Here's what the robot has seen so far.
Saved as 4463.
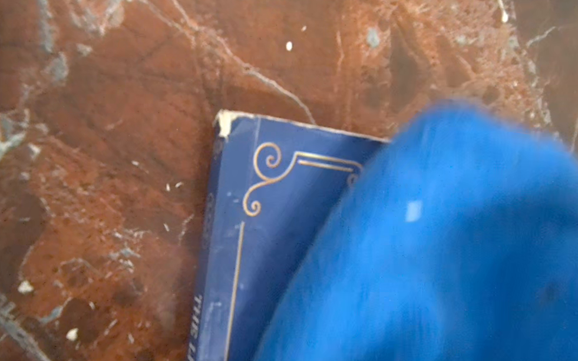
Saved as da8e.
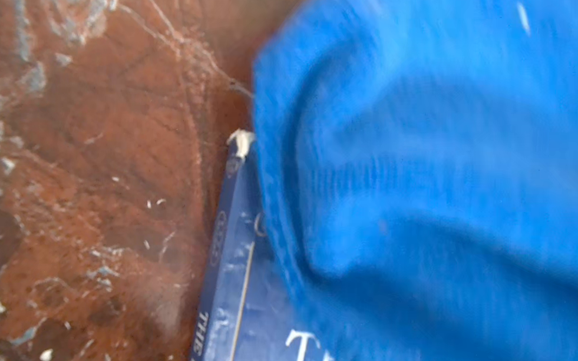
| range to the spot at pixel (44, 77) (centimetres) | 7.7 |
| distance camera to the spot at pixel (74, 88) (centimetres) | 8.0 |
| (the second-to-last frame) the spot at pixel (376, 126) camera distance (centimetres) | 12.8 |
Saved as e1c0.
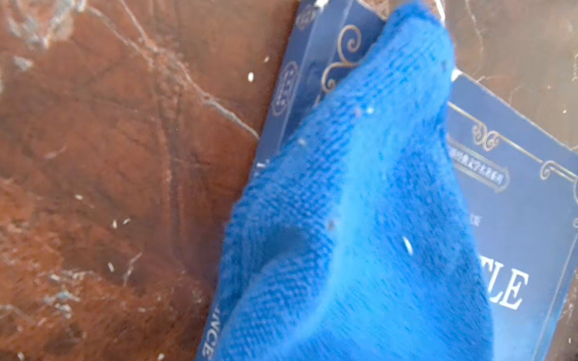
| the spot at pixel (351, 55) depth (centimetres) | 11.4 |
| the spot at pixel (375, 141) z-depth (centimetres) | 10.7 |
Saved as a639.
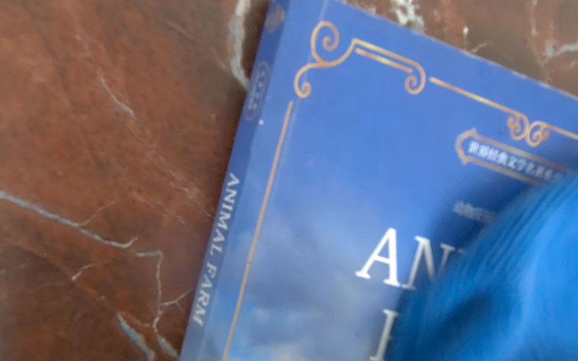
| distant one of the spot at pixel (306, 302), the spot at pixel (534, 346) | spot at pixel (534, 346) |
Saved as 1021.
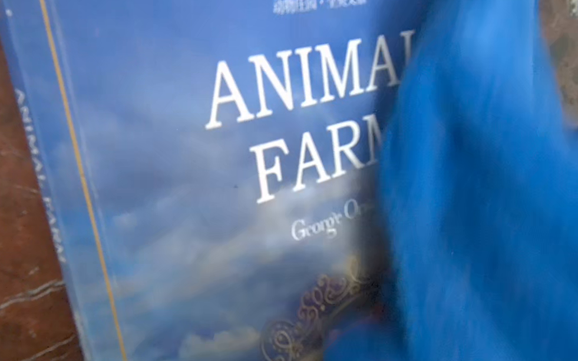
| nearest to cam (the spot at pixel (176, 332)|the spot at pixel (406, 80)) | spot at pixel (176, 332) |
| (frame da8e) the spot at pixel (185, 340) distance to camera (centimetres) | 9.9 |
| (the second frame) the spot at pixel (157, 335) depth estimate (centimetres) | 9.5 |
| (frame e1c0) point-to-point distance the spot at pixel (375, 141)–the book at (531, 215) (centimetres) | 10.0 |
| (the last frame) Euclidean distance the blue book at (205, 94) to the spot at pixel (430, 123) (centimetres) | 6.6 |
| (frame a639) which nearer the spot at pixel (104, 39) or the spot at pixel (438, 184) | spot at pixel (104, 39) |
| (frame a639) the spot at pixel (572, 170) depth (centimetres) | 13.9 |
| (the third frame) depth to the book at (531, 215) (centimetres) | 17.8 |
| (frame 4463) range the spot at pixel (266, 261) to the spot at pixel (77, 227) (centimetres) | 4.6 |
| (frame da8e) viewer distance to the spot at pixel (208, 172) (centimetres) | 10.0 |
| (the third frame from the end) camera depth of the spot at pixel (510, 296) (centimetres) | 17.4 |
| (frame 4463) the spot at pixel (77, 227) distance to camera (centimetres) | 8.5 |
